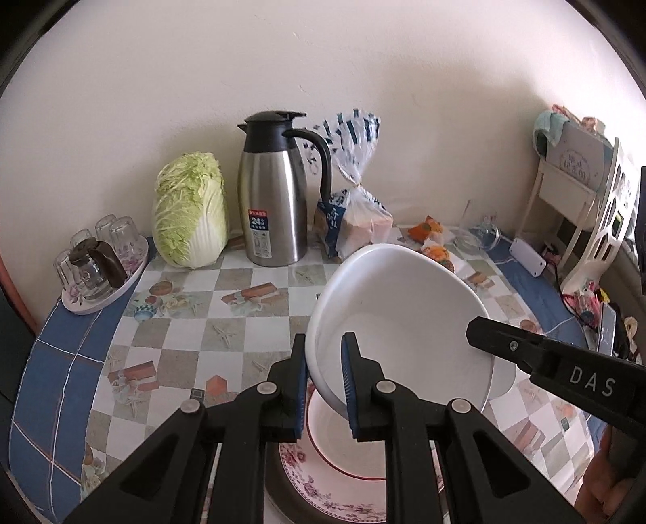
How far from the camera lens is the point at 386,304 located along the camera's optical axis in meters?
0.15

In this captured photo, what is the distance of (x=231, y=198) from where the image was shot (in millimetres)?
500

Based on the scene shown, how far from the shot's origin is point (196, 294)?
0.40 metres

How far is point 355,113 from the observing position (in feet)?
1.15

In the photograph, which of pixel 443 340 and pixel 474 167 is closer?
pixel 443 340

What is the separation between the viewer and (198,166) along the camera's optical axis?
1.095ft

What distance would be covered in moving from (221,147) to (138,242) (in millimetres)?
296

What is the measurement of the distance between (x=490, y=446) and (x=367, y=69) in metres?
0.56

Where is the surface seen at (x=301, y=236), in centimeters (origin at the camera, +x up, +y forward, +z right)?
(7.7, 45.9, -3.8)

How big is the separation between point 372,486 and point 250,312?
0.981 feet

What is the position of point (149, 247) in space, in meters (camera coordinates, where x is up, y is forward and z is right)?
(0.072, 0.496, -0.419)

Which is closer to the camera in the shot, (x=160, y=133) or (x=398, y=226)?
(x=160, y=133)

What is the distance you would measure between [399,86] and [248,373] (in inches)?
23.28

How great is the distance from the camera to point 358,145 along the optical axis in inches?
13.95

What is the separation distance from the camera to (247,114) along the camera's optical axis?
400mm

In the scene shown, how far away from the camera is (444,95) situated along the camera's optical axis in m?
0.39

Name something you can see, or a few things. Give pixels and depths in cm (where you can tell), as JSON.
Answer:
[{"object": "cabbage", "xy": [189, 210], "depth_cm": 34.6}, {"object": "bagged loaf", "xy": [355, 226], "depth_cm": 40.4}, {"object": "floral plate", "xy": [323, 495]}, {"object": "red-rimmed dish", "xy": [347, 448]}, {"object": "steel thermos jug", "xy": [274, 201], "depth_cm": 38.9}, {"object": "large white bowl", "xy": [403, 315], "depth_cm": 15.4}]

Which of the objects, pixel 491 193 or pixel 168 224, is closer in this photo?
pixel 168 224
